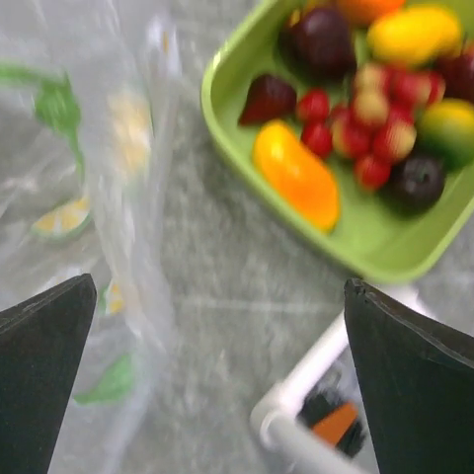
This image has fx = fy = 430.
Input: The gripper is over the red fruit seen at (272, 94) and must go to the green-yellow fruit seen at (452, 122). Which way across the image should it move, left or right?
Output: right
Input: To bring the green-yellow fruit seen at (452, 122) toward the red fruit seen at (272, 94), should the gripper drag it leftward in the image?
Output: yes
